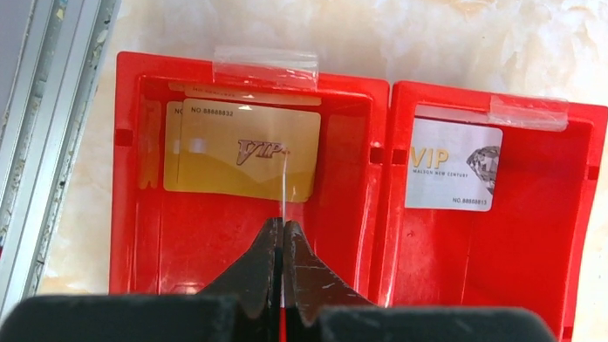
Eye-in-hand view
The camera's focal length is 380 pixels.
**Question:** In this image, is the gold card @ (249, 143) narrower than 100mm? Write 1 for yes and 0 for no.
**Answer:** 1

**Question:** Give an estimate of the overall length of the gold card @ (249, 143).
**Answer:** 84mm

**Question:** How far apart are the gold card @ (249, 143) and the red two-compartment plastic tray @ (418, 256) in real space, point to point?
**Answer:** 145mm

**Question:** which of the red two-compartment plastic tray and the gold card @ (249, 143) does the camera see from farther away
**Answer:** the red two-compartment plastic tray

